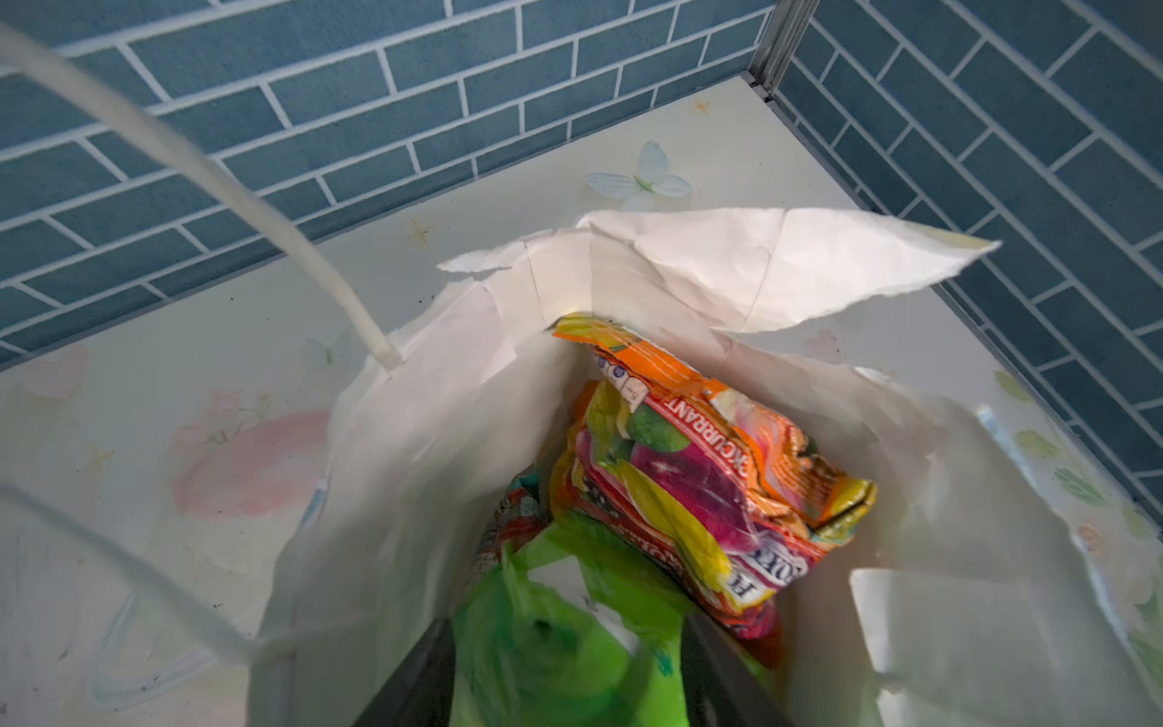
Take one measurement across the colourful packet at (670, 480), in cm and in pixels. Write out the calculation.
Real size ≈ 6.5 cm
Endpoints: (630, 541), (731, 389)
Size in pixels = √((731 − 630)² + (541 − 389)²) = 182 px
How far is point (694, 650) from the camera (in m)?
0.082
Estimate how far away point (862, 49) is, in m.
0.454
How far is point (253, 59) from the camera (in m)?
0.288
